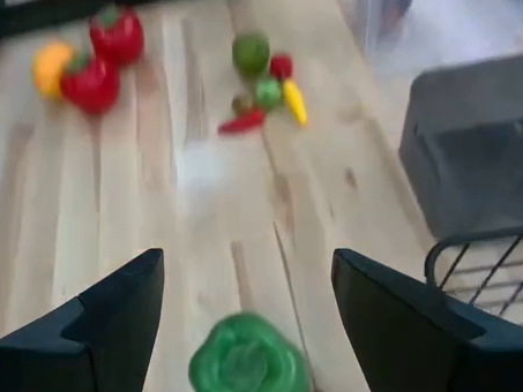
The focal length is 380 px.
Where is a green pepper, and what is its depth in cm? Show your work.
Pixel: (248, 375)
Endpoints: (189, 363), (305, 363)
Apparent span = 305 − 189 = 116 px
Real span ≈ 7.3 cm
Depth = focal length × real span ÷ apparent span = 380 × 7.3 ÷ 116 = 23.9 cm
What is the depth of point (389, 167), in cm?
36.8
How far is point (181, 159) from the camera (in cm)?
41.4
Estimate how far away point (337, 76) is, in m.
0.438
